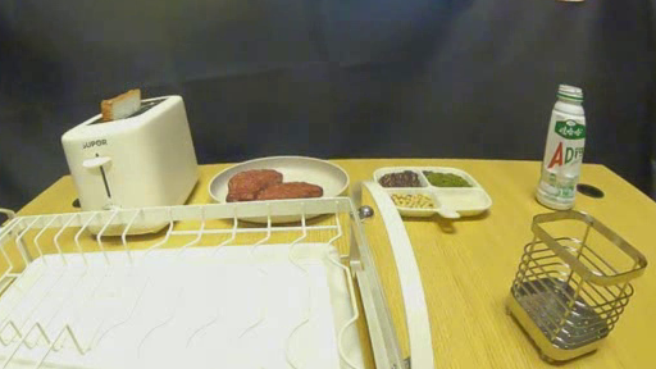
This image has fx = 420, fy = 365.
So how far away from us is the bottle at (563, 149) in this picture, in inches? 20.0in.
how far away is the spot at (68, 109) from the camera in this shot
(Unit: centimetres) 75.2cm.
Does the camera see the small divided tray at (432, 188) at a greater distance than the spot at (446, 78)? No.
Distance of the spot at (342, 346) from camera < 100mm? No.
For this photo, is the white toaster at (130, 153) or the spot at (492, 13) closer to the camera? The white toaster at (130, 153).
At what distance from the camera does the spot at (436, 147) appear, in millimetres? 855mm.
